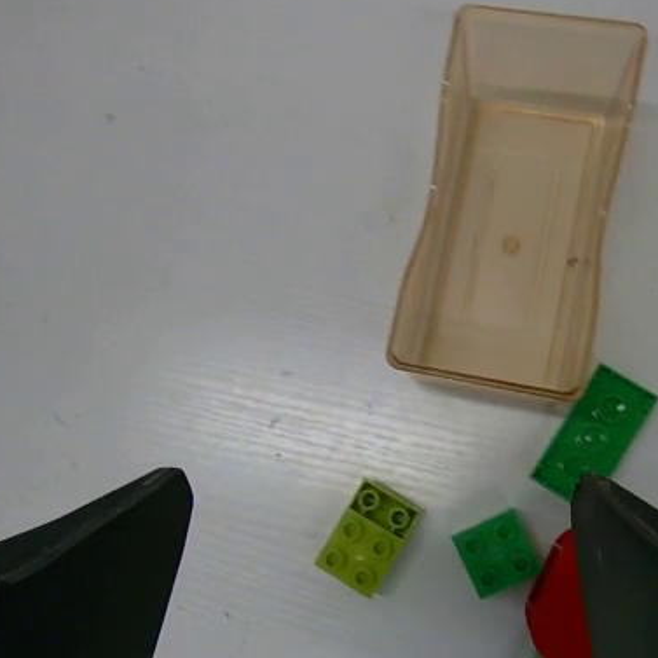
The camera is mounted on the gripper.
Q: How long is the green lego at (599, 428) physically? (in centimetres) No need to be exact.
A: 6cm end to end.
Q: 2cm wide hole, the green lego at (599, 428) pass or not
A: No.
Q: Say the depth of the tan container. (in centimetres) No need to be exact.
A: About 34cm.
